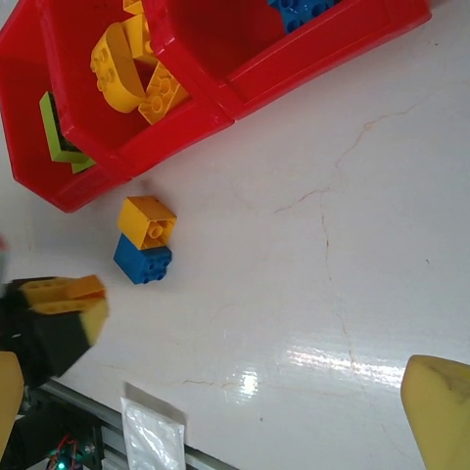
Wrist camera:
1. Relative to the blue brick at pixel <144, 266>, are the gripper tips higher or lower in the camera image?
lower
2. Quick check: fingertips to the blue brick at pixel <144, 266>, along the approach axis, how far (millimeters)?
about 218 mm
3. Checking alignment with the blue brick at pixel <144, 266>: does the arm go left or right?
left
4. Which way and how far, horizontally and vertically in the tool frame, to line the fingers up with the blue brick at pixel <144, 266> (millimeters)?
left 58 mm; down 103 mm
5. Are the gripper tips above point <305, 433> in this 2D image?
yes
